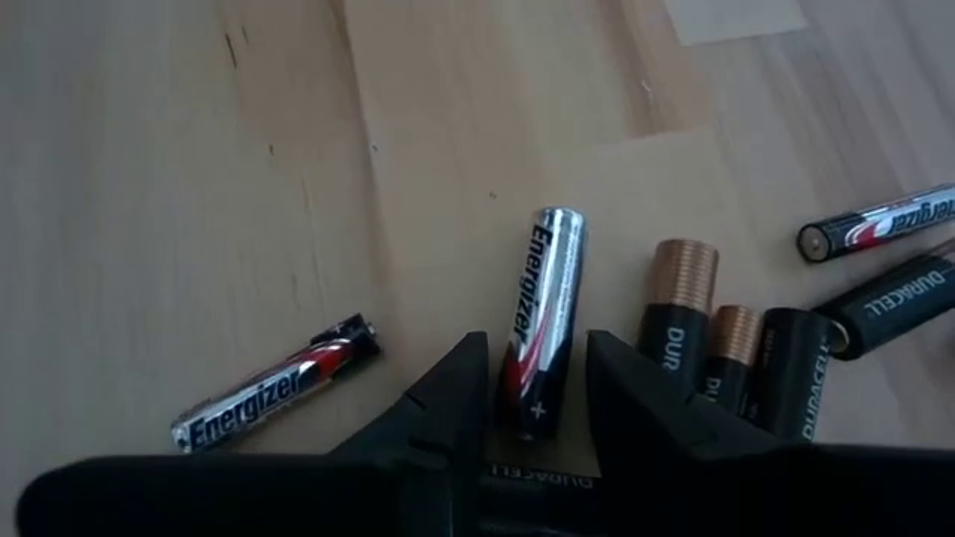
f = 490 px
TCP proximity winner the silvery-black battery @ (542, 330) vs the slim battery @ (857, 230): silvery-black battery
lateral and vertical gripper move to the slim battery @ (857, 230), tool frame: right by 8.0 cm / up by 2.4 cm
